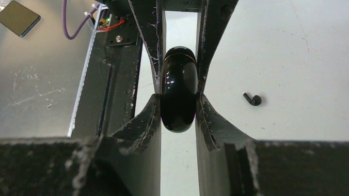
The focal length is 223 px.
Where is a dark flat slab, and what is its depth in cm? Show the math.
Location: (18, 18)
Endpoints: (9, 29), (25, 7)
Span in pixels = √((25 − 9)² + (29 − 7)²) = 27 px
Physical span ≈ 7.7 cm
Distance = focal length × physical span ÷ span in pixels = 223 × 7.7 ÷ 27 = 63.6 cm
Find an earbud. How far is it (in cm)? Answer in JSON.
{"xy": [253, 99], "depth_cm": 35.4}
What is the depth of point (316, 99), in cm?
33.8
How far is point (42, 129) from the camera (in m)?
0.438
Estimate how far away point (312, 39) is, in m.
0.380
